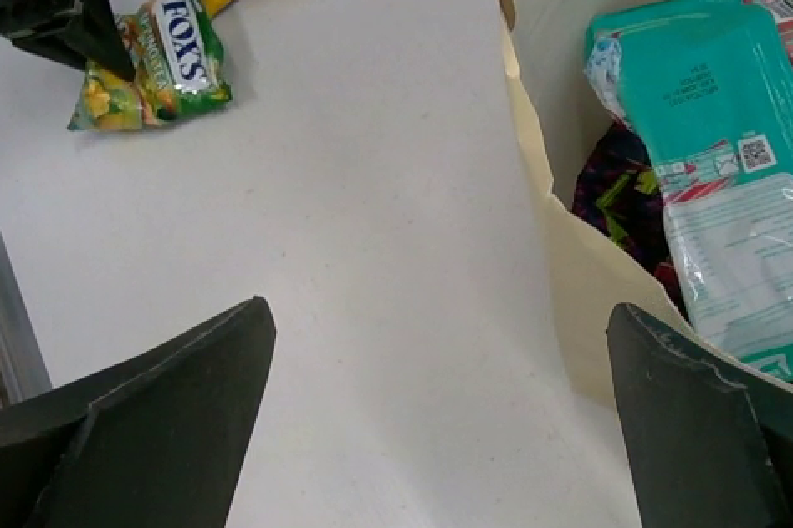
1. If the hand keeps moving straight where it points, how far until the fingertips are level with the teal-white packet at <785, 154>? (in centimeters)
9 centimeters
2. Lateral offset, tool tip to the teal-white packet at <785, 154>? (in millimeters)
right 119 millimeters
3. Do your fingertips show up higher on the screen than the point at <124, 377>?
yes
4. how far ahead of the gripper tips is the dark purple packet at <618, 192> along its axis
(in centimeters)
13 centimeters
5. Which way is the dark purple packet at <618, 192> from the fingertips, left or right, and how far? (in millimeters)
right 75 millimeters
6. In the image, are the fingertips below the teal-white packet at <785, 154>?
yes
